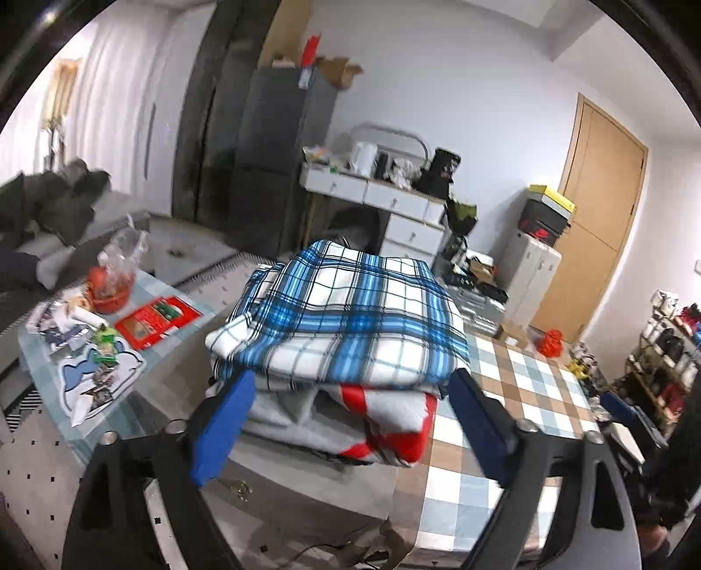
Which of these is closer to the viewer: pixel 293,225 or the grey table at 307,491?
grey table at 307,491
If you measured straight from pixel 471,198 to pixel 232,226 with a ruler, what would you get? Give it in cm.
161
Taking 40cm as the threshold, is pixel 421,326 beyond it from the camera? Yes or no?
no
